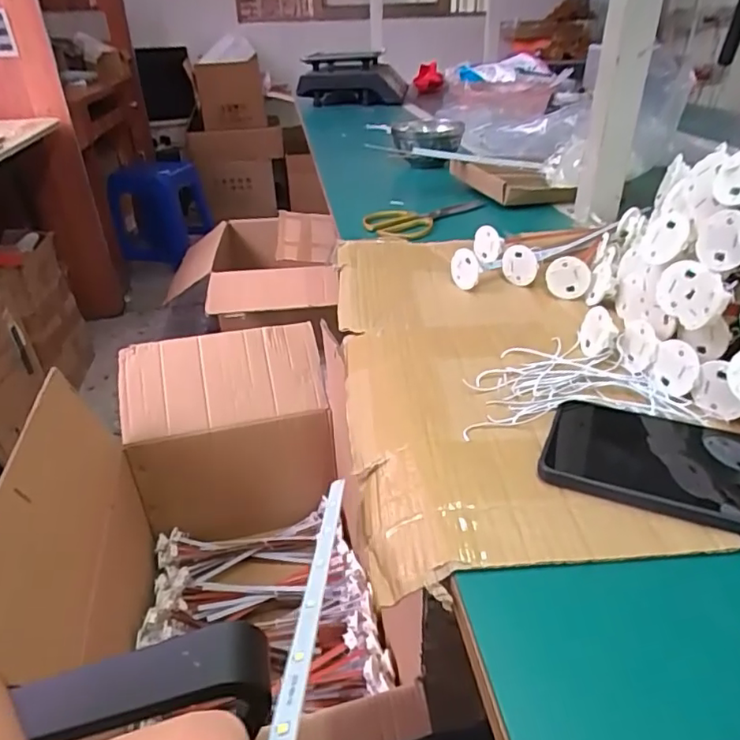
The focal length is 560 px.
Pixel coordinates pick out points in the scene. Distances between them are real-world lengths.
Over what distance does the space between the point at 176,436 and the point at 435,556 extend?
90.8cm

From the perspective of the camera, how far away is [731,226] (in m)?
0.369

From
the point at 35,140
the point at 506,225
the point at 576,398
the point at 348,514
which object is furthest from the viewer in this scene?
the point at 35,140

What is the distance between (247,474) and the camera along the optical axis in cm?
117.5

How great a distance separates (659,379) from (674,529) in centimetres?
13.9

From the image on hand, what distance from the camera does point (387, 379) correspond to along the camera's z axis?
1.461ft

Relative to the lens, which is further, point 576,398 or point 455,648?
point 455,648

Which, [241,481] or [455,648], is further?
[241,481]

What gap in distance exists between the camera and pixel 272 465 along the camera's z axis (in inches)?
46.33

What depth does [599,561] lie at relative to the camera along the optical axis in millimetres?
285

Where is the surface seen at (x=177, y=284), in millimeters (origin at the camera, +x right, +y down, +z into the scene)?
(-683, -303, 1994)

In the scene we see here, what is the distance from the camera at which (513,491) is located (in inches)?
12.84

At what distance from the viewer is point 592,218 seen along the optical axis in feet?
2.285

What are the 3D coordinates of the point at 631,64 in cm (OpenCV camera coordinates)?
(28.3, -33.1, 61.0)

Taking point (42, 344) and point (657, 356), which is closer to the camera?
point (657, 356)

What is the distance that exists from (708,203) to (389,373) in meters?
0.259

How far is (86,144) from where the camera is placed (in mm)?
2305

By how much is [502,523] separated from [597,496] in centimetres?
5.8

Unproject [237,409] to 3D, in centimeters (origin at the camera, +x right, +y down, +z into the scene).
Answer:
(-26.5, 8.0, 112.9)

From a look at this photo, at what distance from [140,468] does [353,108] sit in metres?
1.291

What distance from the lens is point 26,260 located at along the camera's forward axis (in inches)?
66.59

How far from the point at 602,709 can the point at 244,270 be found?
5.812 ft

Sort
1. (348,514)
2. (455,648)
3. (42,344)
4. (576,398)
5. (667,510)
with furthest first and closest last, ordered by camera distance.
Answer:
(42,344), (348,514), (455,648), (576,398), (667,510)
